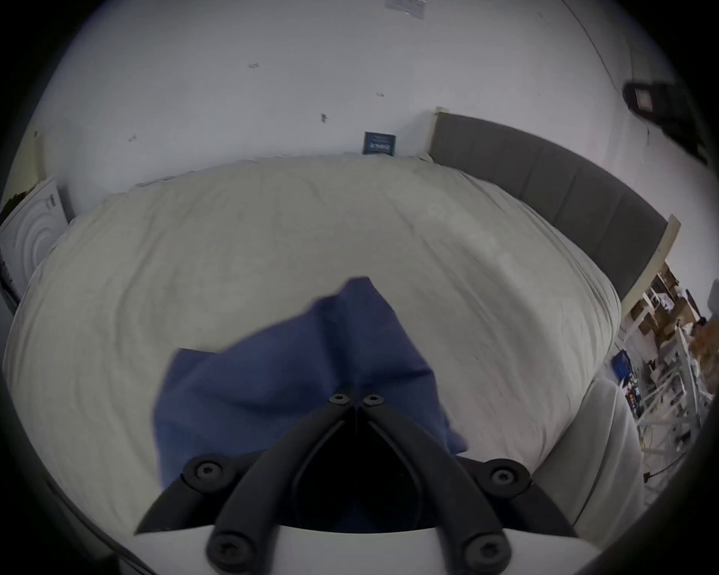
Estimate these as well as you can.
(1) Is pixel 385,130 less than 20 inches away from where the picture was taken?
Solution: No.
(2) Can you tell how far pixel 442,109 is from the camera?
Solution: Approximately 33.0 inches.
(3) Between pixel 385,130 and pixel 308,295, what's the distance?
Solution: Approximately 43.9 inches.
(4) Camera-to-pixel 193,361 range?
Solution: Approximately 5.9 inches.
